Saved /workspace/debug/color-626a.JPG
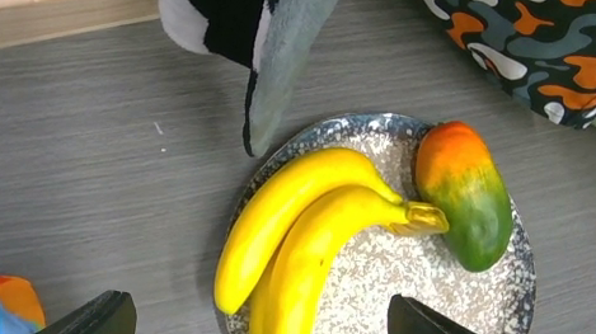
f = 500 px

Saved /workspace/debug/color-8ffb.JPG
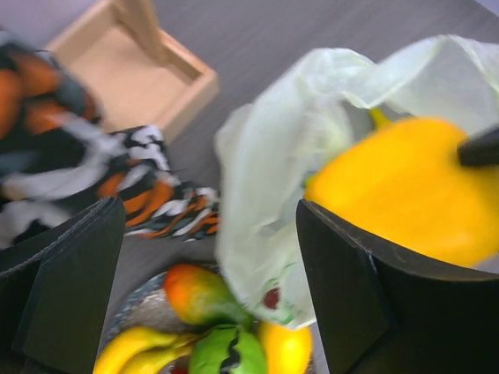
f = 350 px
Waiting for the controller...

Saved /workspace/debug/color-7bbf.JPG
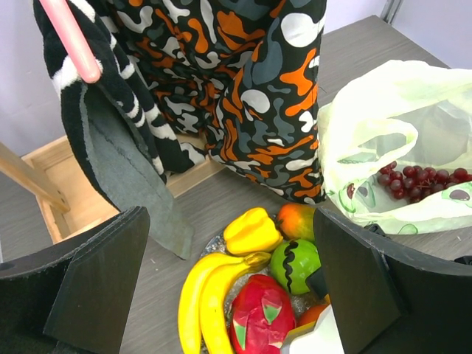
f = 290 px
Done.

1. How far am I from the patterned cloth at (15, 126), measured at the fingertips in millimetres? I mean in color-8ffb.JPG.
around 79 millimeters
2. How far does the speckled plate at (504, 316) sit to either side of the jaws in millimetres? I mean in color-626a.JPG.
208 millimeters to the right
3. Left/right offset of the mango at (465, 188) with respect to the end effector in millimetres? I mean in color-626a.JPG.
153 millimeters to the right
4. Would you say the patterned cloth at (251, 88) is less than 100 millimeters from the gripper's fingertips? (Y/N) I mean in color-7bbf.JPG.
N
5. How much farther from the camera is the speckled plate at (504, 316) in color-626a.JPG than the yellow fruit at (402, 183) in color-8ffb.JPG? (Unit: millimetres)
289 millimeters
